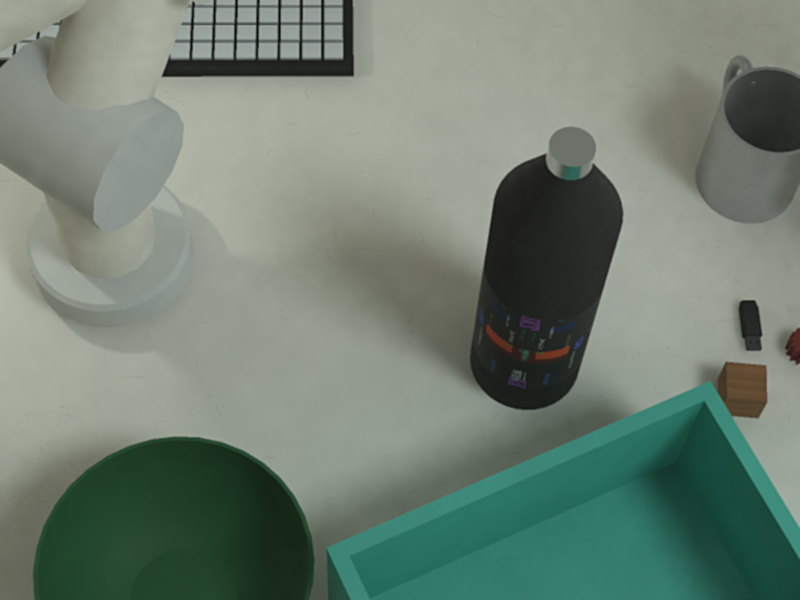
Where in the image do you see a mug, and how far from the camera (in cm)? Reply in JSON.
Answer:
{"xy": [763, 124], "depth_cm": 137.7}

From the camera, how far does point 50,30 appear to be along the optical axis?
141.7 cm

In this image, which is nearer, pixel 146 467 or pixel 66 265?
pixel 146 467

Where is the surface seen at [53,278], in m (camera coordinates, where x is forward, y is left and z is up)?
(1.283, 0.273, 0.017)

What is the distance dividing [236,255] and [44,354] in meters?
0.174

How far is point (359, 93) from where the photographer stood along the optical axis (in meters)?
1.416

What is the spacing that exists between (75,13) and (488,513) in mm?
450

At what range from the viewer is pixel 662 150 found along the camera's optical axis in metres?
1.397

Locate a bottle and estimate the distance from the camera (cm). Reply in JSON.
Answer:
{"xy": [544, 273], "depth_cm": 108.4}

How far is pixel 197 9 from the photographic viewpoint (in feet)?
4.698

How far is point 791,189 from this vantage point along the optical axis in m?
1.335

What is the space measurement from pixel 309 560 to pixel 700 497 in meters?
0.309

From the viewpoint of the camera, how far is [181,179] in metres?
1.370

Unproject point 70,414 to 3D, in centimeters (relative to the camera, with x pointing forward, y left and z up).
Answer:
(126.8, 25.7, -8.9)

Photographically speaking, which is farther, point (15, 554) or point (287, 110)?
point (287, 110)

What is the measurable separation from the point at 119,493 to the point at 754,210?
1.853ft

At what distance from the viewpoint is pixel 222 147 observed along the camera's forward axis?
4.547ft

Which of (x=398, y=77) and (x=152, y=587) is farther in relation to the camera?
(x=398, y=77)

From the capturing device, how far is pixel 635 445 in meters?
1.175
